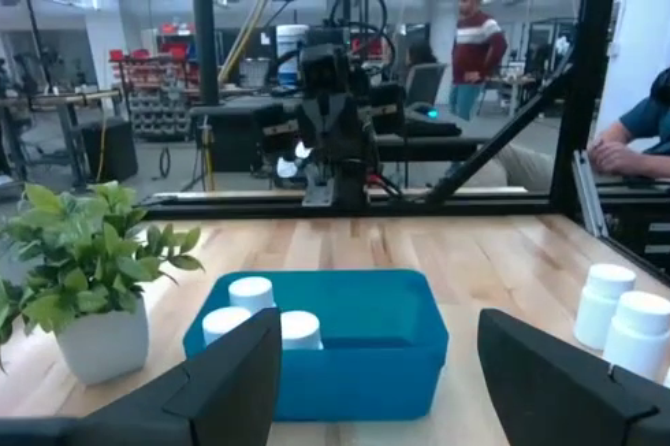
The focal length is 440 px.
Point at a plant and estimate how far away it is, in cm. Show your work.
Location: (69, 234)
Endpoints: (32, 185), (87, 313)
Span in pixels = √((87 - 32)² + (313 - 185)²) = 139 px
Real span ≈ 10.0 cm
Distance = focal length × real span / span in pixels = 440 × 10.0 / 139 = 31.7 cm
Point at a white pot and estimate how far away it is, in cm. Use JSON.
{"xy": [105, 339], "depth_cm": 35.3}
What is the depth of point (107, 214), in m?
0.341
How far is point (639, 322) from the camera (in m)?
0.335
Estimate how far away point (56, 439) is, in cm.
3.4
